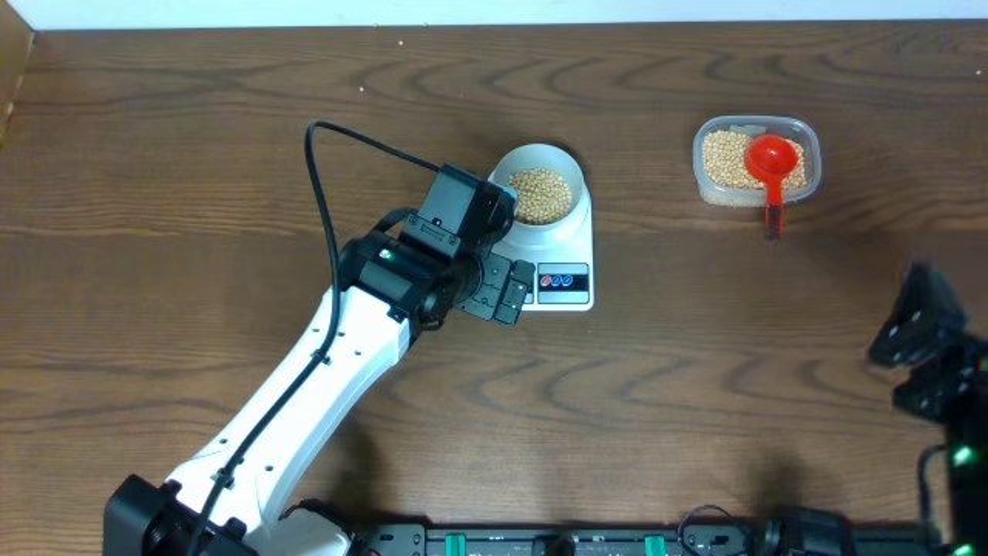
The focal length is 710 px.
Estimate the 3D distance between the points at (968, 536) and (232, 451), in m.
0.436
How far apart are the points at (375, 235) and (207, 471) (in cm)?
20.5
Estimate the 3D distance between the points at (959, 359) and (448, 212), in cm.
36.5
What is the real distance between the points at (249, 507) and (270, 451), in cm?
3.5
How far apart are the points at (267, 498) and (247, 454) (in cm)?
2.9
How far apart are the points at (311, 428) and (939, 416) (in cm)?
41.9
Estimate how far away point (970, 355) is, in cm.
43.1
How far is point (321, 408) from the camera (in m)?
0.456
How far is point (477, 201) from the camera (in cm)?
58.0
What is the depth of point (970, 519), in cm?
41.0
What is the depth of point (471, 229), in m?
0.588
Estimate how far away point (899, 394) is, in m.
0.475
